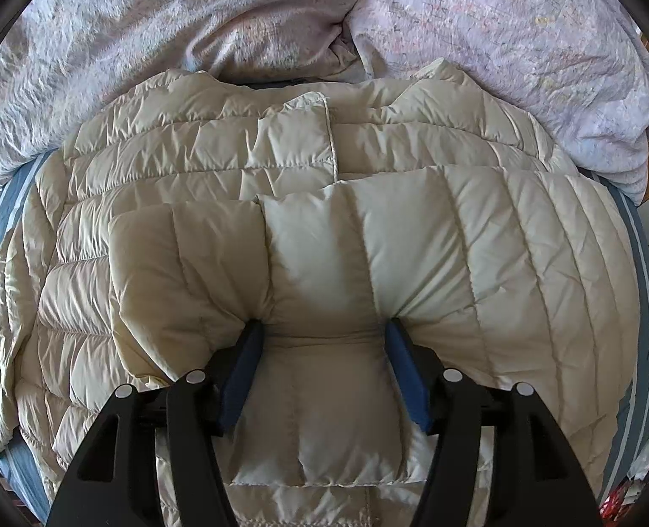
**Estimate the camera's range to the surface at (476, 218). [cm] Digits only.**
11.1

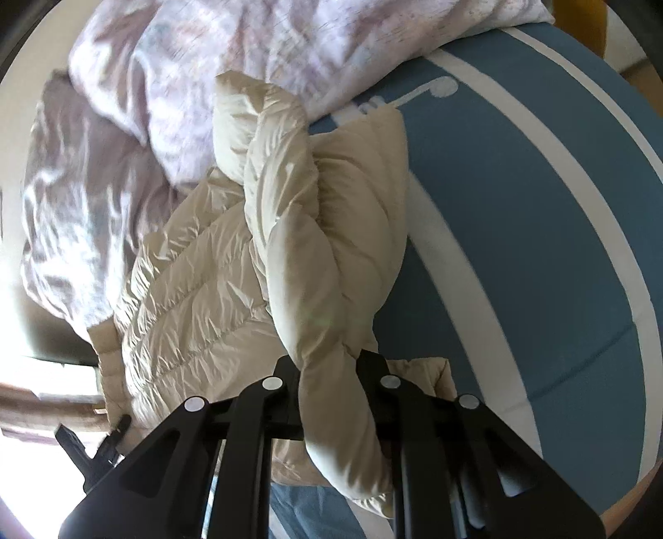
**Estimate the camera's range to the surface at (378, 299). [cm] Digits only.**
10.0

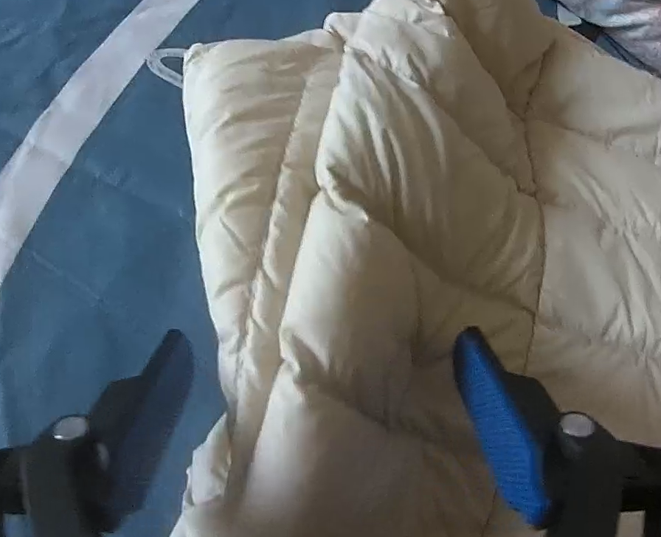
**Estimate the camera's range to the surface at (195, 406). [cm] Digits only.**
16.1

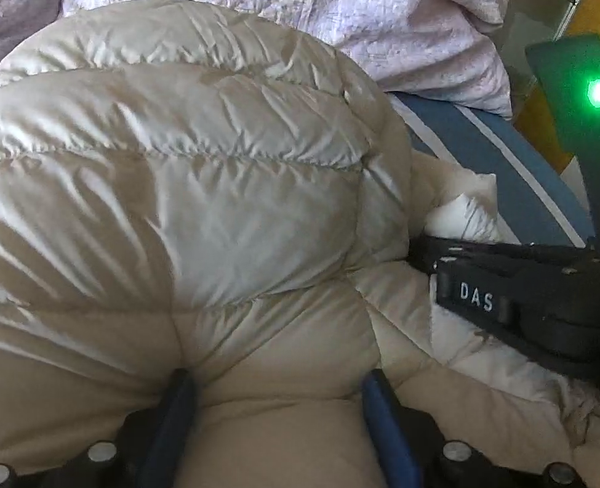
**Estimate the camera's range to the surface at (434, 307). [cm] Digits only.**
12.9

